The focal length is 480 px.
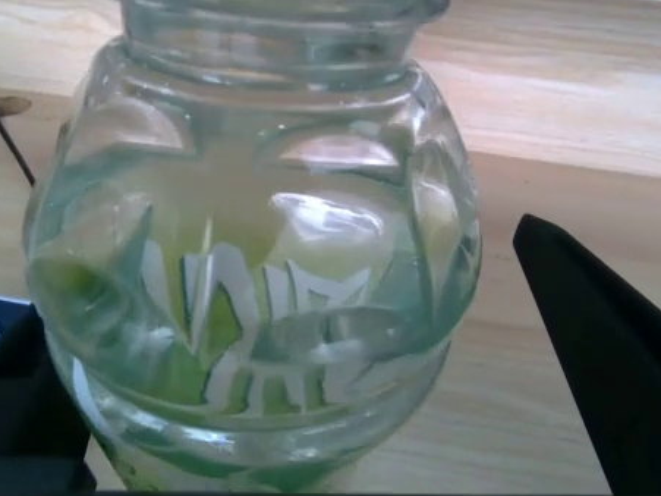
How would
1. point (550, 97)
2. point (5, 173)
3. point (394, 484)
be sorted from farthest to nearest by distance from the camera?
1. point (550, 97)
2. point (5, 173)
3. point (394, 484)

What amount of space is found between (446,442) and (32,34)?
49.9 centimetres

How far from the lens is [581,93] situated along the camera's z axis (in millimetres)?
422

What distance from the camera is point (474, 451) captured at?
0.749ft

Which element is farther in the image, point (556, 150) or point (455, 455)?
point (556, 150)

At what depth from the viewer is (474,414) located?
24.3 cm

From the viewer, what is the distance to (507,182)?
0.417 metres

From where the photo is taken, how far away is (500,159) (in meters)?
0.450

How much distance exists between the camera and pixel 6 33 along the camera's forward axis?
1.445ft

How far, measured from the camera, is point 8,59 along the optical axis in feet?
1.493

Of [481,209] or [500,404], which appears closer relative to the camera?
[500,404]

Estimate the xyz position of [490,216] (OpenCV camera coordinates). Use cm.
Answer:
(12.0, -2.4, 37.2)

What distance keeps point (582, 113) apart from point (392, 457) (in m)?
0.355

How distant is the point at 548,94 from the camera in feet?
1.394

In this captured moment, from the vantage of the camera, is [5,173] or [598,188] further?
[598,188]

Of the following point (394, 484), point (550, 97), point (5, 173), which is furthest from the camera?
point (550, 97)

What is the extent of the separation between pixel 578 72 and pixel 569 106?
2.9cm

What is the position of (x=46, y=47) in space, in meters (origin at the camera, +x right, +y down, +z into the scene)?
(-0.277, -0.195, 0.447)

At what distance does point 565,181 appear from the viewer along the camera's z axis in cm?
43.1

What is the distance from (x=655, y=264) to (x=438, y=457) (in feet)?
0.779

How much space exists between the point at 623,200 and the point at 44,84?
551 millimetres

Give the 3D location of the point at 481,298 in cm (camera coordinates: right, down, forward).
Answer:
(9.3, 3.2, 30.4)

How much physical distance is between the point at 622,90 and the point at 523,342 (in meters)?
0.266
